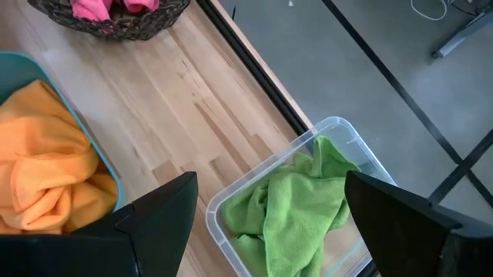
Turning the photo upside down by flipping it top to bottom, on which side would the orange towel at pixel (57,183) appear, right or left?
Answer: left
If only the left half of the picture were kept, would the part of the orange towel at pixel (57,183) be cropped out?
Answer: no
